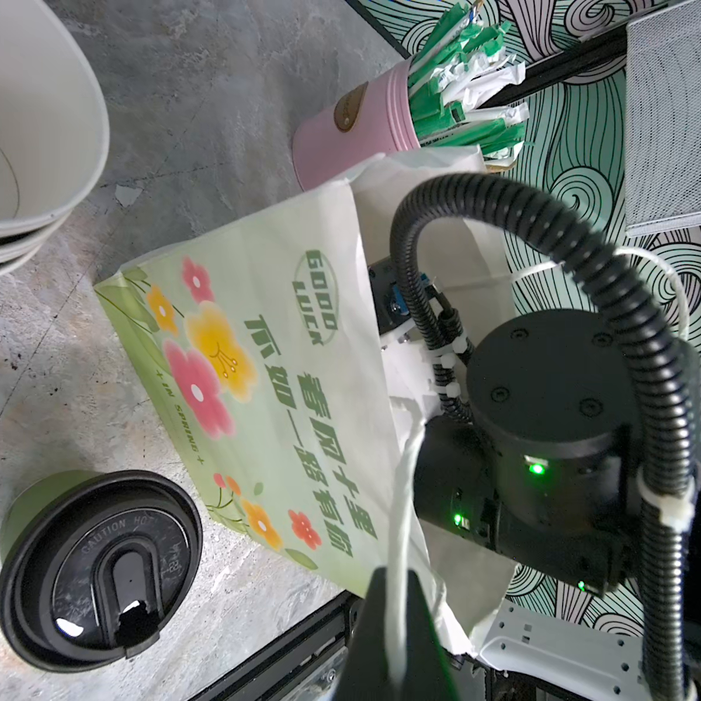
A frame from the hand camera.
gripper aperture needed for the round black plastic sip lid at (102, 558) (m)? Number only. 0.081
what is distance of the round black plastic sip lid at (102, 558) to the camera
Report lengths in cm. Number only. 19.0
